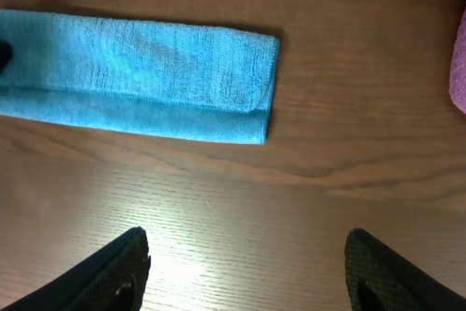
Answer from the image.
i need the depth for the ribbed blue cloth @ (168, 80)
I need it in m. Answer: That's 0.304 metres.
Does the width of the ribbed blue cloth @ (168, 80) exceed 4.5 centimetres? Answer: Yes
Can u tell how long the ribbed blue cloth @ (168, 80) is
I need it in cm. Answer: Looks like 27.7 centimetres.
